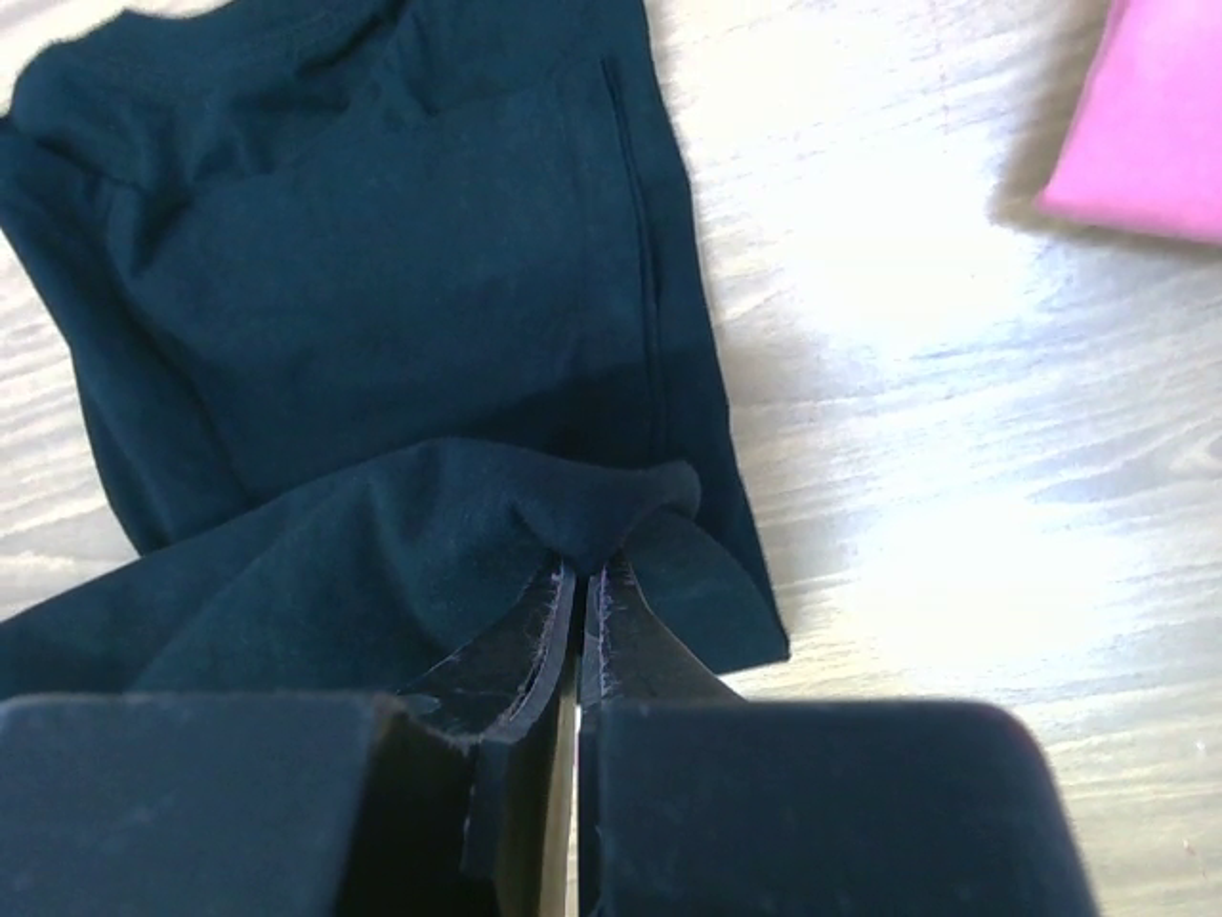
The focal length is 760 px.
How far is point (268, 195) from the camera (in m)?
0.283
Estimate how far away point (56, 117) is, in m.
0.287
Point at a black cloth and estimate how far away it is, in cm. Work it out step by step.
Position in the image: (358, 253)
Edge pixels: (70, 347), (711, 337)
Span in the image = √((711 − 70)² + (347 − 337)²) = 641 px
Physical span ≈ 24.9 cm
Distance from the camera = focal length × physical span ÷ span in the image = 760 × 24.9 ÷ 641 = 29.5 cm
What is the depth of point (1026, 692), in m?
0.276
